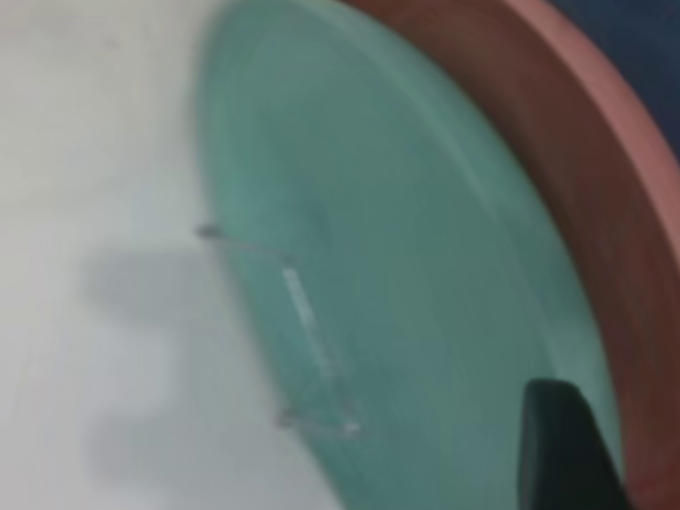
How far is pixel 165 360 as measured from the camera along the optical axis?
1.088ft

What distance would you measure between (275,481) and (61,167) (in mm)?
156

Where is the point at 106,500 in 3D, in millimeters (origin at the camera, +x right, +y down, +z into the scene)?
(-92, 97, 324)

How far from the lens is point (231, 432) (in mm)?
340

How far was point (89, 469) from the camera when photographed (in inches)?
12.69

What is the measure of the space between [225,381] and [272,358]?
2.2 centimetres

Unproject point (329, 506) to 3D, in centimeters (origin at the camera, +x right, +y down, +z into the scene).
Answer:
(-0.4, 10.9, 35.3)

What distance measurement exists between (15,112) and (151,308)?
0.301 ft

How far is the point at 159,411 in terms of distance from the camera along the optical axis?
1.085ft

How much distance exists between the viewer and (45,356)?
317mm

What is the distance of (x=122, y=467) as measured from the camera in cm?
32.6

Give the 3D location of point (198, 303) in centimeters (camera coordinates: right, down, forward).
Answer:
(-5.9, 2.0, 33.6)

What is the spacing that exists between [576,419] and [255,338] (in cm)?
24.3

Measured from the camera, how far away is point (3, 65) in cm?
31.3

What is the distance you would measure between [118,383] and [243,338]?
0.053 m

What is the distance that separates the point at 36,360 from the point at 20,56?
118mm

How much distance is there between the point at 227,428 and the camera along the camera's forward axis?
13.36 inches

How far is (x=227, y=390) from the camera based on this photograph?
340mm
